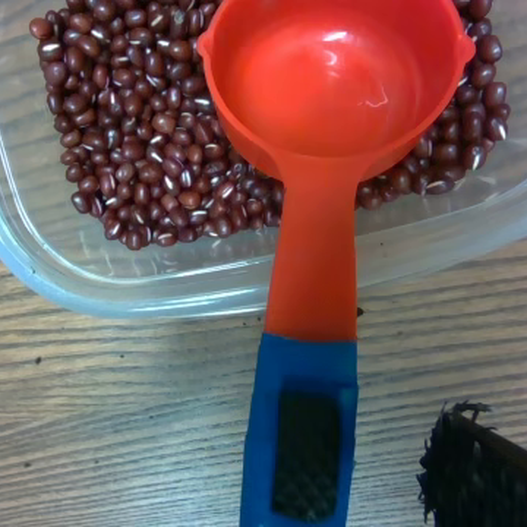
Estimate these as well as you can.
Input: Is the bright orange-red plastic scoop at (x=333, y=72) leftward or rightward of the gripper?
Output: right
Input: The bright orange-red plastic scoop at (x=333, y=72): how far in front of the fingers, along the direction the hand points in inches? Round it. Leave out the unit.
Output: 3
